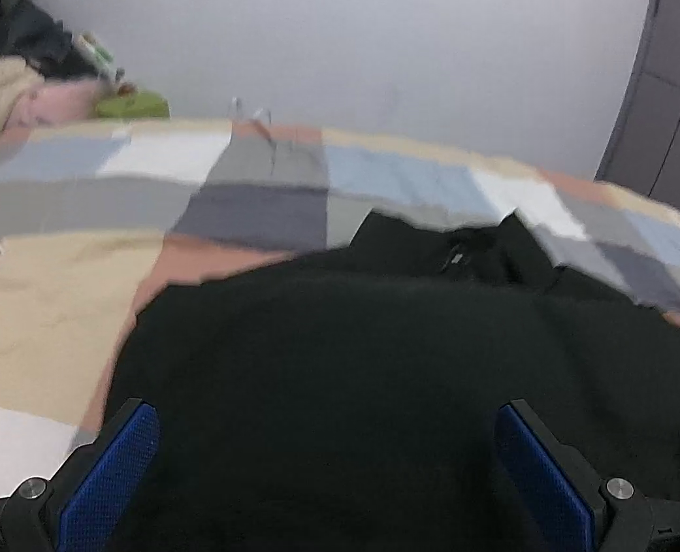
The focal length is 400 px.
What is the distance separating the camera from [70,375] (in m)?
0.267

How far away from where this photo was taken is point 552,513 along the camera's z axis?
77mm

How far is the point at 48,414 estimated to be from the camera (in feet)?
0.773

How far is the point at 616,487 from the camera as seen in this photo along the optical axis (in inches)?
2.62

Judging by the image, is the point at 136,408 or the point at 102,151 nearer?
the point at 136,408

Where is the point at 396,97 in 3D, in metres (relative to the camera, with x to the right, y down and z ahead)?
(0.235, -0.738, 1.533)

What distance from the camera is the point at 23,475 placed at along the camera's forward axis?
0.192 meters

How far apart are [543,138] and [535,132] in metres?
0.059

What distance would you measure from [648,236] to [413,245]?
0.574m

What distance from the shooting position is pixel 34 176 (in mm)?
499

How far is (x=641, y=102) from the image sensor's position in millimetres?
1361

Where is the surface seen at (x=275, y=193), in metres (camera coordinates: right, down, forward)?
(-0.087, -0.112, 0.529)

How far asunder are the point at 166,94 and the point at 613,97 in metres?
2.045

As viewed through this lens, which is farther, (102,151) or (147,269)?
(102,151)

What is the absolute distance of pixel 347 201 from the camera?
0.533 m

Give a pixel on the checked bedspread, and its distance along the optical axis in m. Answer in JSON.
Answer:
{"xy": [8, 303], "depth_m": 0.304}

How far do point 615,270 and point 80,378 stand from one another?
2.206 feet

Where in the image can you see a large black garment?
[400, 381]
